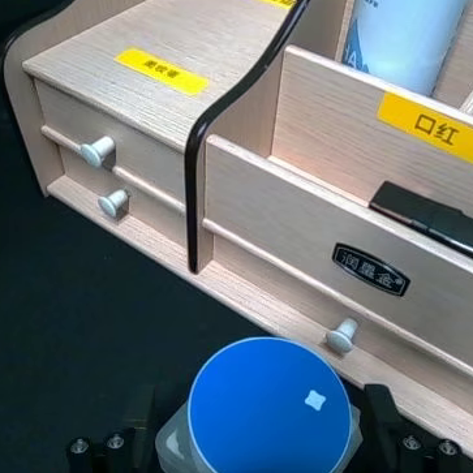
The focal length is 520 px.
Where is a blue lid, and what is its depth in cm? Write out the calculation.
Location: (269, 401)
Edges: (188, 416), (349, 416)
Apparent size = 349 - 188 = 161 px
True size ≈ 5.2 cm
Depth = focal length * true size / apparent size = 520 * 5.2 / 161 = 16.8 cm
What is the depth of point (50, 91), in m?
0.248
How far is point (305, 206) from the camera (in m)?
0.191
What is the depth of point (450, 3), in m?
0.189
